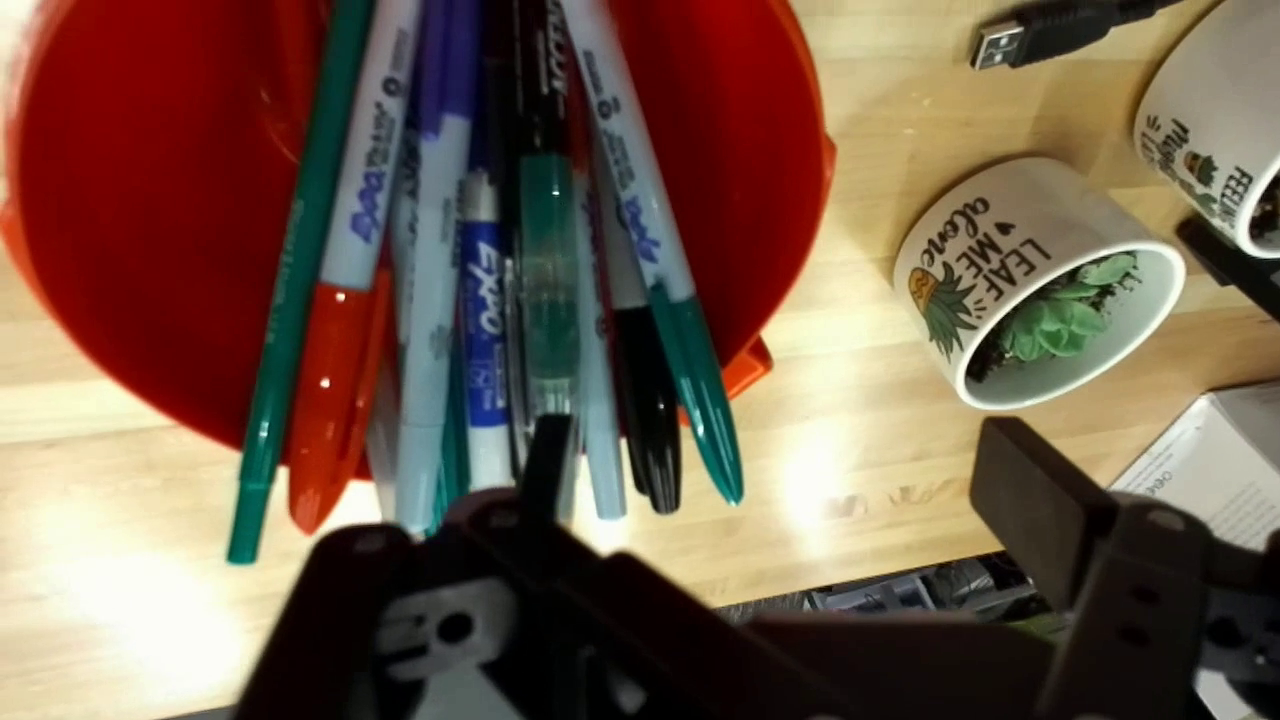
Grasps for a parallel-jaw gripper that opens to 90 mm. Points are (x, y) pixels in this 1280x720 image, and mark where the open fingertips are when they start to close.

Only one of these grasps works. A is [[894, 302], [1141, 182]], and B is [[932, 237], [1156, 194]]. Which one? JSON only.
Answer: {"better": "A", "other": "blocked"}

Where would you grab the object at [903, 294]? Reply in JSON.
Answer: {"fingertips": [[913, 350], [1131, 193]]}

